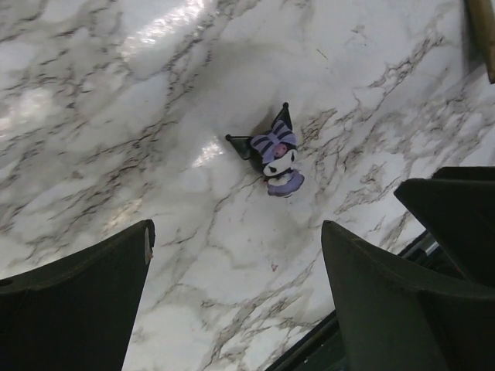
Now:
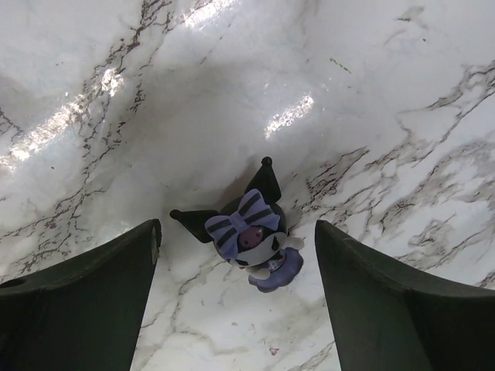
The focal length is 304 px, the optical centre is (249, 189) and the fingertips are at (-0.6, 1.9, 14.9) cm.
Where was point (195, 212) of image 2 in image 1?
[240, 137]
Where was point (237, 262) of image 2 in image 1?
[269, 169]
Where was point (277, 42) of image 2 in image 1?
[289, 35]
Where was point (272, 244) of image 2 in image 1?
[291, 157]
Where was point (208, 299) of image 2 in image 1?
[234, 217]
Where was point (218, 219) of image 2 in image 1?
[259, 137]
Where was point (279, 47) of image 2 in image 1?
[290, 38]
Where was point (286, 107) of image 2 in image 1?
[292, 76]
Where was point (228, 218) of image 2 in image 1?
[266, 136]
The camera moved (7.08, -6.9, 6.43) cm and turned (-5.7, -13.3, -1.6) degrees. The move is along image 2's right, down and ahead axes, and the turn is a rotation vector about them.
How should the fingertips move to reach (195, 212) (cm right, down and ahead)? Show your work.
Same point in image 1: (240, 137)
Lens distortion: small
With the camera's turn undone = (240, 137) rotated by (5.7, 13.3, 1.6) degrees = (314, 104)
Parallax in x = 314 − 195 = 119 px
Pixels from centre = 314 − 249 = 65 px
Depth = (focal length × move right − pixels from centre × move ahead) ÷ parallax = (304 × 7.08 − 65 × 6.43) ÷ 119 = (2152.32 − 417.95) ÷ 119 = 1734.37 ÷ 119 = 14.6 cm
Right of the camera = (x − centre x) × depth ÷ focal length = (195 − 249) × 14.6 ÷ 304 = -2.6 cm
Down from the camera = (y − centre y) × depth ÷ focal length = (212 − 189) × 14.6 ÷ 304 = 1.1 cm
Offset = (right, down, depth) − fingertips = (-2.6, 1.1, 14.6) − (-0.6, 1.9, 14.9) = (-2.0, -0.8, -0.3) cm
Between the fingers? yes
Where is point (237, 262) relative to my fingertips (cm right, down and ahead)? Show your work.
Same point in image 1: (269, 169)
Lens distortion: small
With the camera's turn undone = (269, 169) rotated by (5.7, 13.3, 1.6) degrees = (344, 138)
Parallax in y = 138 − 262 = -124 px
Pixels from centre = 138 − 189 = -51 px
Depth = (focal length × move down − pixels from centre × move ahead) ÷ parallax = (304 × (-6.9) − (-51) × 6.43) ÷ (-124) = (-2097.6 − (-327.93)) ÷ (-124) = -1769.67 ÷ (-124) = 14.3 cm
Right of the camera = (x − centre x) × depth ÷ focal length = (237 − 249) × 14.3 ÷ 304 = -0.6 cm
Down from the camera = (y − centre y) × depth ÷ focal length = (262 − 189) × 14.3 ÷ 304 = 3.4 cm
Offset = (right, down, depth) − fingertips = (-0.6, 3.4, 14.3) − (-0.6, 1.9, 14.9) = (0.0, 1.5, -0.6) cm
Between the fingers? yes
